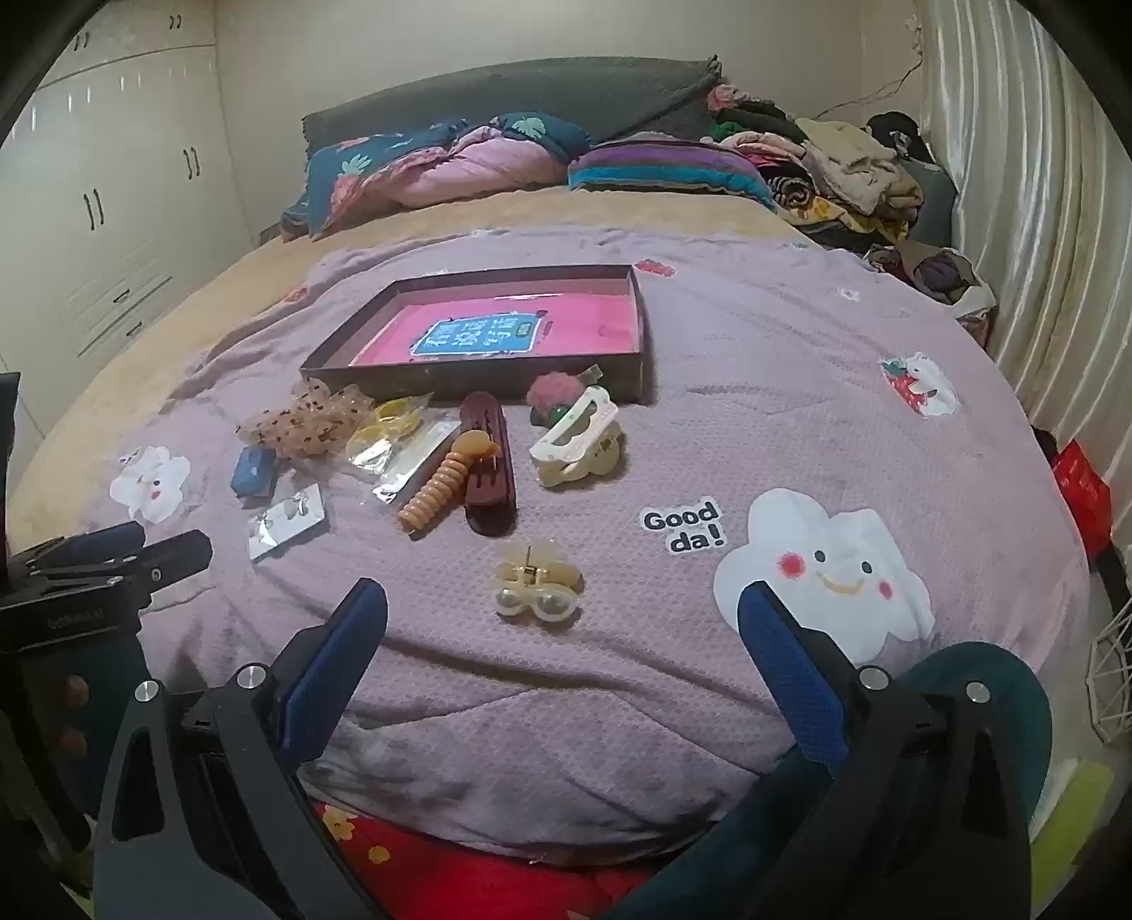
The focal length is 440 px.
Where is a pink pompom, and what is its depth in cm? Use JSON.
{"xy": [552, 391], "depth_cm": 29.8}
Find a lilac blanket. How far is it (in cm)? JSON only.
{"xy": [910, 522], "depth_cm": 22.1}
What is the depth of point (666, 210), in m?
0.86
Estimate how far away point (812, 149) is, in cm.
119.6
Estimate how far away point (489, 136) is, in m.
1.16
